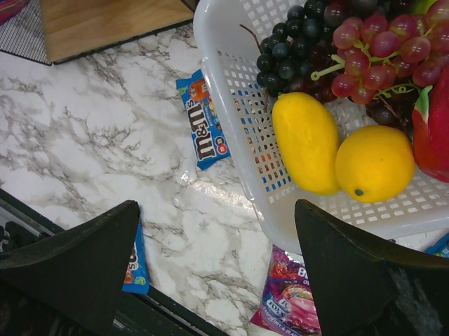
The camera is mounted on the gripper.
Operator: Which direction, left or right, do you sweep the round yellow fruit at pixel (374, 162) to get it farther from the gripper, as the camera sees it?
(A) left
(B) right
Robot: B
Operator: Which way would a fan aimed from the blue packet at pixel (209, 143) at the round yellow fruit at pixel (374, 162) push the air, left or right as seen by the camera?
(A) right
(B) left
Robot: A
Operator: Making a collage where they overlap and the real depth order is kept, which of the round yellow fruit at pixel (374, 162) or the blue packet at pixel (209, 143) goes behind?
(A) the round yellow fruit
(B) the blue packet
Robot: B
Operator: If a depth map placed the blue packet at pixel (209, 143) at the distance where the round yellow fruit at pixel (374, 162) really is, would the mapped distance for the blue packet at pixel (209, 143) be too high or too low?
(A) too low
(B) too high
Robot: A
